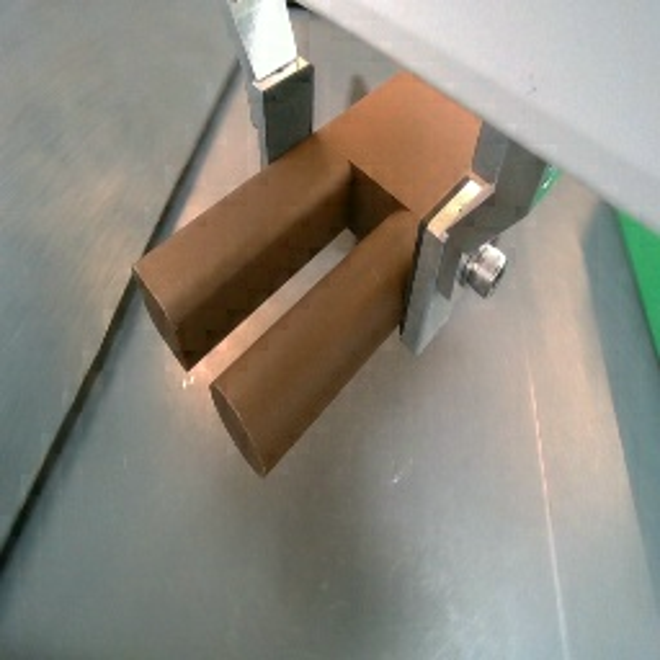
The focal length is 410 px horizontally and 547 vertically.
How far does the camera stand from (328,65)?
406 mm

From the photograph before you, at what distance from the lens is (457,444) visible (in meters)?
0.216

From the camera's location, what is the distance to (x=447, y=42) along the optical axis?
0.067m

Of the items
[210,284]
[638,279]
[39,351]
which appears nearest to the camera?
[210,284]

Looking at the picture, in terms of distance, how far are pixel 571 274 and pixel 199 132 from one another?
0.958 ft

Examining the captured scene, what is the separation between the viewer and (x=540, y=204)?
0.310m

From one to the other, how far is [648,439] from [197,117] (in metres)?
0.351

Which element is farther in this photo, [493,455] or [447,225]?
[493,455]

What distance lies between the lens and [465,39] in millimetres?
64

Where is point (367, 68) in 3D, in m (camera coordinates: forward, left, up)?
(0.404, -0.045, 0.200)

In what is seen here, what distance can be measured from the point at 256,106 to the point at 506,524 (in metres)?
0.182

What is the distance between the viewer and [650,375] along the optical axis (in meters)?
0.239

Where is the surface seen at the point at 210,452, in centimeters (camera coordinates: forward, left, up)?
(21.1, 5.9, -4.7)

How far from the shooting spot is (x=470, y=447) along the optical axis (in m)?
0.215

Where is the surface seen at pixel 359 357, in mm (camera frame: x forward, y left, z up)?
(127, -12, -6)

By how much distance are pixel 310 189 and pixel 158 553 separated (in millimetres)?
143

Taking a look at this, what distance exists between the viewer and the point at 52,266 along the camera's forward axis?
222mm

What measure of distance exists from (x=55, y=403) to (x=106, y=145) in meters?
0.133

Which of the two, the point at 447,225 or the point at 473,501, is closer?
the point at 447,225

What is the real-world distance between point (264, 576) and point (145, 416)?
0.093 m

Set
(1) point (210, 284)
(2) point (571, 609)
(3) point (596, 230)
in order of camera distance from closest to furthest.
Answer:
(1) point (210, 284), (2) point (571, 609), (3) point (596, 230)

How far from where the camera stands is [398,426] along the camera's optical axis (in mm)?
220
